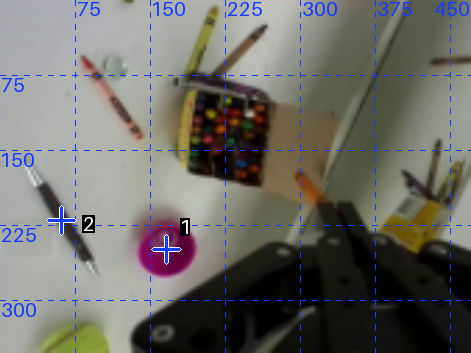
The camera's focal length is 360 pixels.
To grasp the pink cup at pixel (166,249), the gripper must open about 2.3 in.
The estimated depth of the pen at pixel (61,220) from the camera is 14.1 in.
